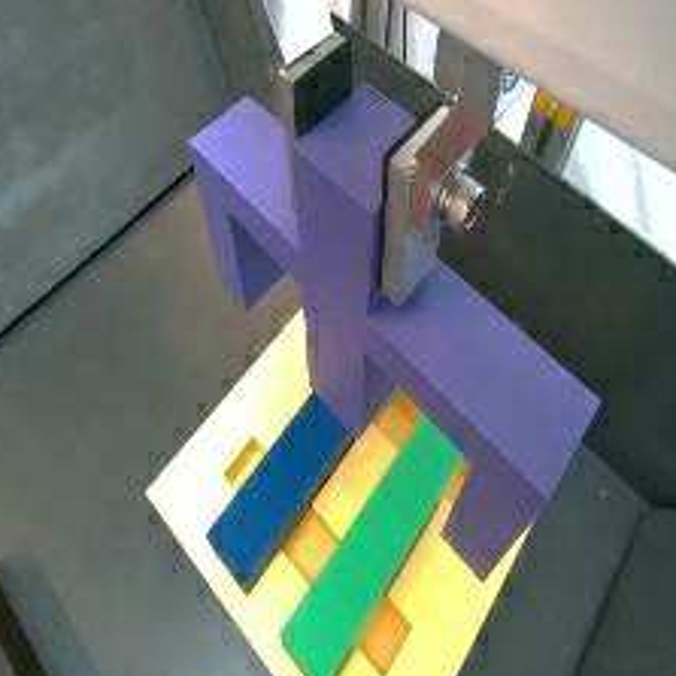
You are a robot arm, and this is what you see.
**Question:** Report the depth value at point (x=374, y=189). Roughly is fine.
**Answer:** 13 centimeters

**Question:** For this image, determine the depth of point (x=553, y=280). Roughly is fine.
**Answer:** 39 centimeters

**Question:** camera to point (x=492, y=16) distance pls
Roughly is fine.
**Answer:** 7 centimeters

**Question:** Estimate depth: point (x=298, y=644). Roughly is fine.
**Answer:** 30 centimeters

